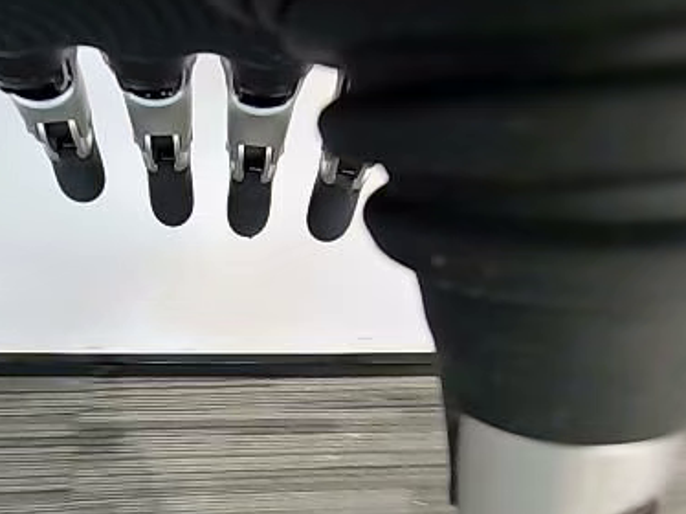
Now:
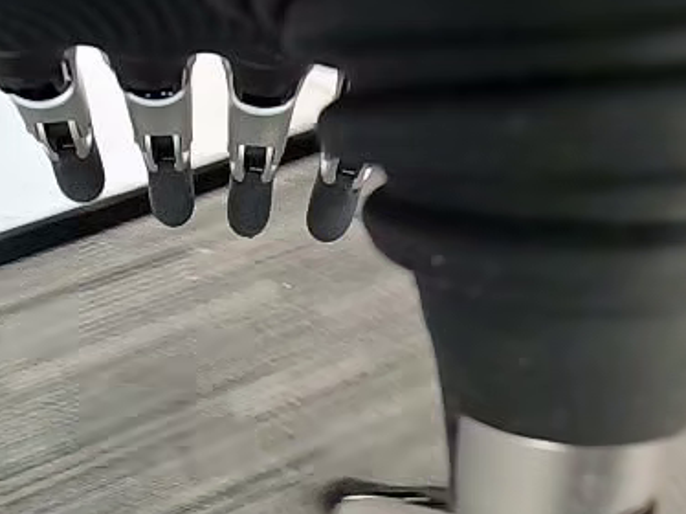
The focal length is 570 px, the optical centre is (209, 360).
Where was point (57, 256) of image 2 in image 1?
[210, 384]
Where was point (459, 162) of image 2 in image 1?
on the gripper
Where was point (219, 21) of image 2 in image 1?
on the gripper
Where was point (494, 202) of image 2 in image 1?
on the gripper
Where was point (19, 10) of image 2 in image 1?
on the gripper
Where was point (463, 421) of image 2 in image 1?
on the gripper
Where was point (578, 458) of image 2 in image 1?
on the gripper
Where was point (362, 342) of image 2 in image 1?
out of view
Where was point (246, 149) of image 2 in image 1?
on the gripper
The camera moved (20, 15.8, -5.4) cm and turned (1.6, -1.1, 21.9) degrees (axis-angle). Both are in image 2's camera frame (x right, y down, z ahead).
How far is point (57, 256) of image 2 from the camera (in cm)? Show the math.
Match in image 1: (210, 384)
Lens distortion: small
With the camera's turn undone = (210, 384) rotated by (-1.6, 1.1, -21.9) degrees = (233, 395)
Parallax in x = 233 - 57 = 176 px
Pixels from centre = 233 - 209 = 24 px
Depth = (focal length * move right - pixels from centre * move ahead) / parallax = (570 * 20 - 24 * (-5.4)) / 176 = (11400 - (-129.6)) / 176 = 11529.6 / 176 = 65.5 cm
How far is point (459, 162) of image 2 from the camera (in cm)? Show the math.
Match in image 1: it moves with the camera, so can't triangulate
Depth by eye ~ 5.5 cm
